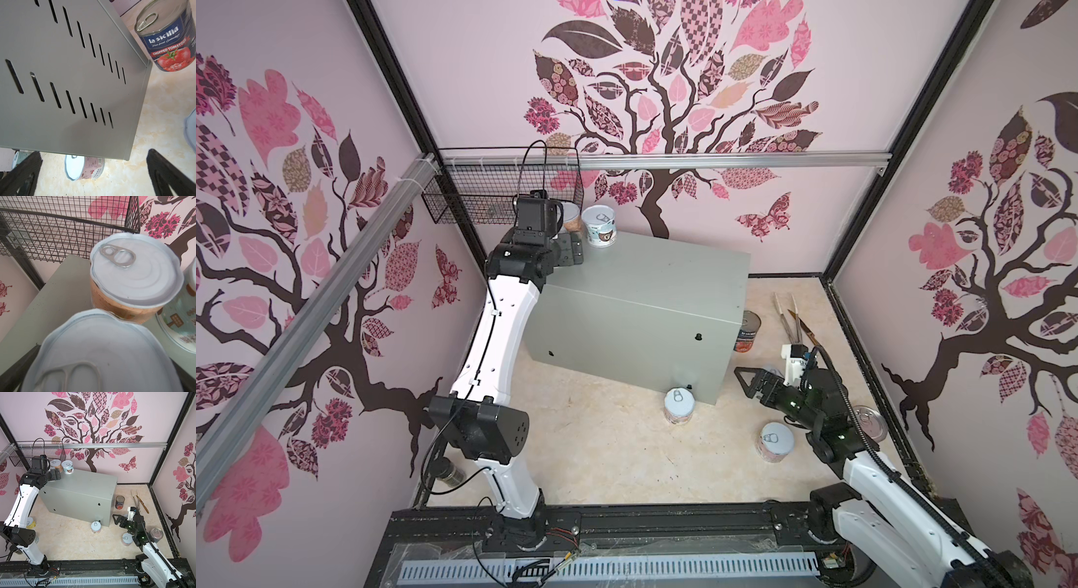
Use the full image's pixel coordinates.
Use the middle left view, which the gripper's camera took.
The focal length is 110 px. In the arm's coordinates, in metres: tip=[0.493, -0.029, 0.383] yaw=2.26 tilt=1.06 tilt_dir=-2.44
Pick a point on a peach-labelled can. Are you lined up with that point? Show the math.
Peach-labelled can: at (135, 280)
Where the gripper would land, going straight down: (92, 352)
Gap right in the picture: about 0.034 m
Gap up in the picture: about 0.040 m
Picture right, in the arm's axes = (cos(yaw), sin(yaw)) = (cos(2.26), sin(2.26)) = (-0.636, 0.772)
Picture up, in the arm's axes = (-sin(yaw), cos(yaw)) = (-0.772, -0.636)
Move = gap right * picture right + gap up * picture up = 0.034 * (-0.636, 0.772) + 0.040 * (-0.772, -0.636) = (-0.053, 0.001) m
New position = tip + move = (0.493, -0.029) + (-0.053, 0.001) = (0.440, -0.028) m
Length of the move = sqrt((-0.053)^2 + 0.001^2) = 0.053 m
Lined up (within 0.02 m)? 0.053 >= 0.02, so no
